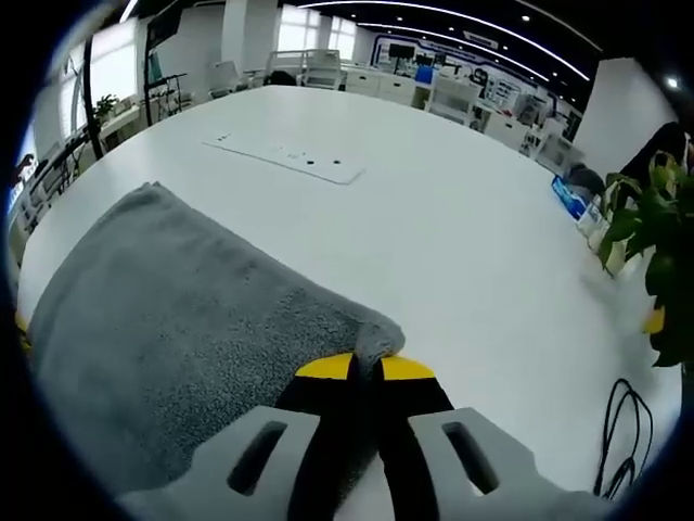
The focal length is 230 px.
The flat white strip panel at pixel column 287, row 161 and the table at pixel column 455, row 239: which of them is farther from the lens?
Answer:
I'd go with the flat white strip panel.
Tell me: the spot at column 362, row 352 or the spot at column 239, row 75, which is nearer the camera?
Answer:
Closer: the spot at column 362, row 352
What's the z-distance of the spot at column 182, row 360 from the camera?
Answer:
It's 9.4 cm away.
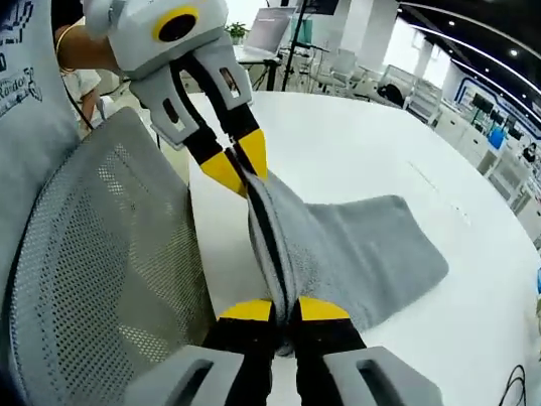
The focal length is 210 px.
The towel at pixel column 359, row 255 and the spot at column 255, row 41: which of them is farther from the lens?
Answer:
I'd go with the spot at column 255, row 41.
Tell me: the spot at column 195, row 241 or the spot at column 349, row 333, which is nearer the camera?
Answer:
Closer: the spot at column 349, row 333
What's the z-distance of the spot at column 355, row 270 from the camera?
Answer:
It's 25.5 cm away.
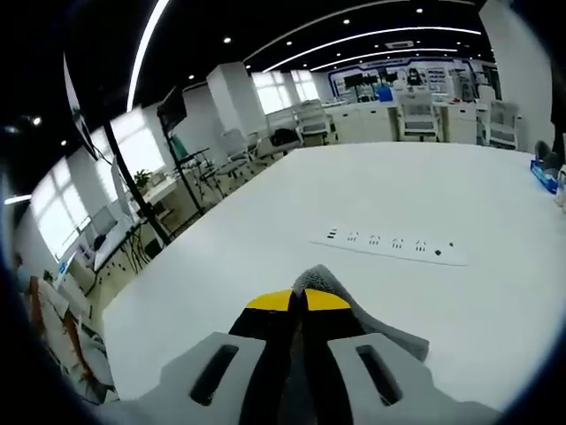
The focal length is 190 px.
The power strip at pixel column 389, row 245 and the spot at column 216, row 76: which of them is farther from the lens?
Answer:
I'd go with the spot at column 216, row 76.
Tell me: the spot at column 256, row 56 or the spot at column 374, row 112, which is nearer the camera?
Answer:
Closer: the spot at column 374, row 112
What's the z-distance of the spot at column 314, row 242 from the camera?
Answer:
It's 35.5 cm away.
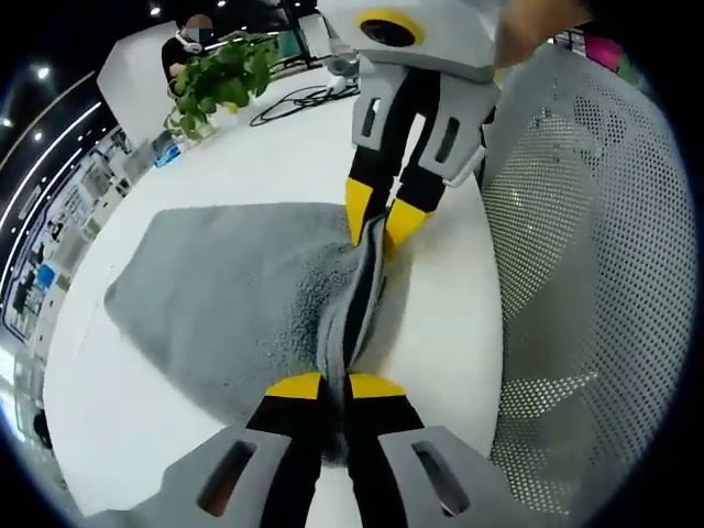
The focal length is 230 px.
The grey towel at pixel column 231, row 297 and the white table at pixel column 275, row 154: which of them is farther from the lens?
Answer:
I'd go with the white table.
Tell me: the spot at column 248, row 373 or the spot at column 257, row 296, which is nearer the camera?
Answer:
Closer: the spot at column 248, row 373
What's the z-distance of the spot at column 509, row 271 from the camera?
Answer:
It's 13.6 cm away.
